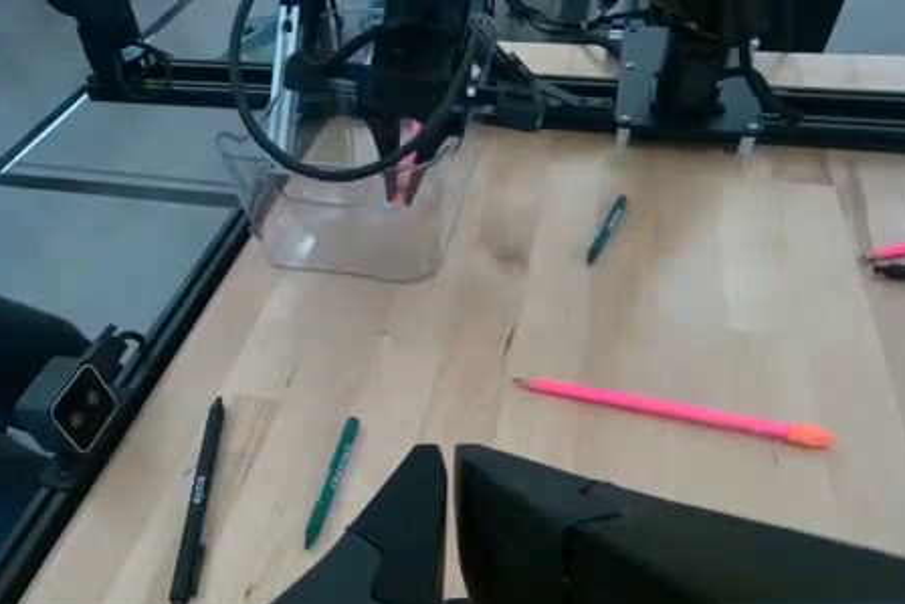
Q1. Centring the long pink pencil @ column 807, row 435 horizontally in the frame: does it need to travel right or left?
A1. Left

Q2. Is the black pen @ column 200, row 493 inside the sphere of radius 7.8 inches centered on the gripper fingertips? (yes/no)
A2. No

Q3. In this photo, is the dark green pen @ column 352, row 423 on the left or the right side of the gripper?
A3. Left

